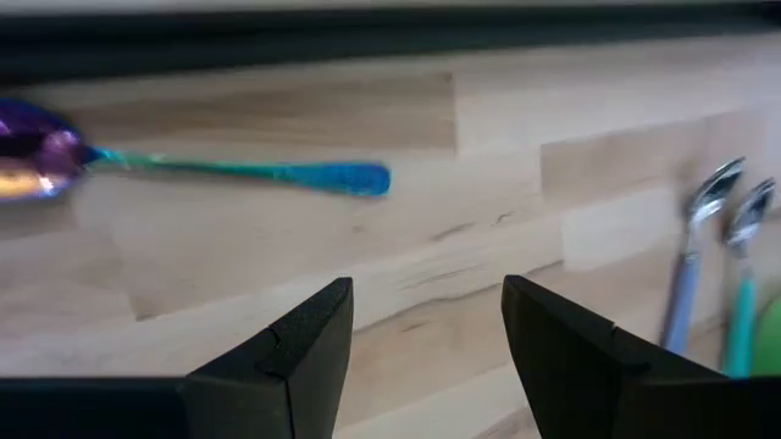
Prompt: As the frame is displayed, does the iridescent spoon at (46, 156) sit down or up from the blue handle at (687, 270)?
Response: up

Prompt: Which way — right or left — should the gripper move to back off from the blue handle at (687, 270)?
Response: left

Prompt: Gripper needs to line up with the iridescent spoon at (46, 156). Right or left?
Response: left

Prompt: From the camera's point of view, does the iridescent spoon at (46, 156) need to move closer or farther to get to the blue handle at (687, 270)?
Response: farther

